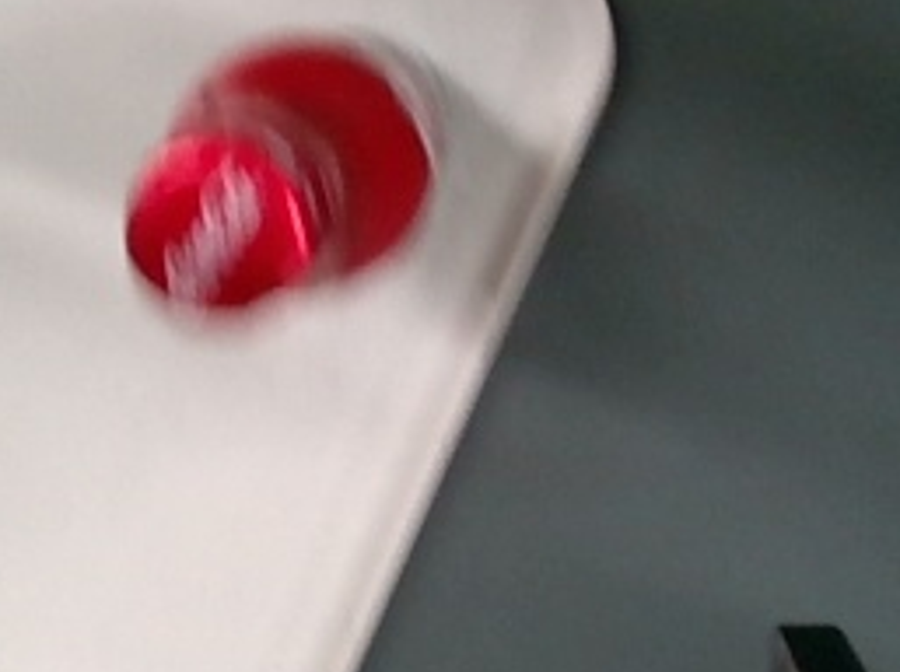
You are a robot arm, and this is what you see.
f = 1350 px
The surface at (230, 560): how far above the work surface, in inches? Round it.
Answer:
0in
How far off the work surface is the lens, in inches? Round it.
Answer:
15in
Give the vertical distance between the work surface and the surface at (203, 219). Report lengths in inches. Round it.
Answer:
7in
